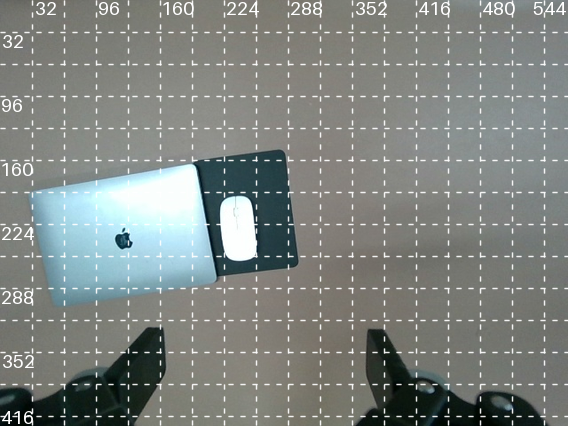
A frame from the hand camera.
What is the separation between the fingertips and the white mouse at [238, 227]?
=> 432 millimeters.
